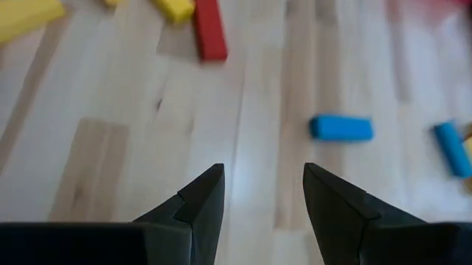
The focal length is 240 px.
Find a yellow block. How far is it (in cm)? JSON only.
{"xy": [25, 14], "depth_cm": 18.1}
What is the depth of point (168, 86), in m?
0.220
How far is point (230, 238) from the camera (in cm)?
20.4
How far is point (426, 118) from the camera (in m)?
0.340
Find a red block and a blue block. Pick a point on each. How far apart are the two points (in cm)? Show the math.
Red block: at (209, 24), depth: about 23.6 cm
Blue block: at (332, 127), depth: about 25.6 cm
Gap in the image plane: about 16.4 cm
Depth gap = 25.6 - 23.6 = 2.0 cm
Total distance = sqrt(gap in the image plane^2 + depth gap^2) = sqrt(16.4^2 + 2.0^2) = 16.5 cm
